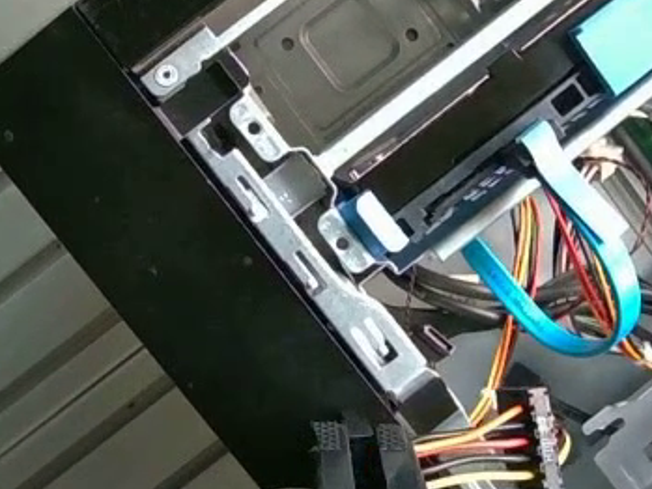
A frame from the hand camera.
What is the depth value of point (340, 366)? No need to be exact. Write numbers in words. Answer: Seventeen centimetres
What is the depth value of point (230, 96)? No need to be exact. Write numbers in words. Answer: Seventeen centimetres
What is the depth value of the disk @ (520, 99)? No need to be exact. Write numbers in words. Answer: Nineteen centimetres
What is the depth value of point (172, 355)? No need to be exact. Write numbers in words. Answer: Seventeen centimetres
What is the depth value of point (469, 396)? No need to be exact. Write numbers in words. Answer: Thirty-six centimetres
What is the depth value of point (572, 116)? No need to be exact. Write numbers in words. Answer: Nineteen centimetres
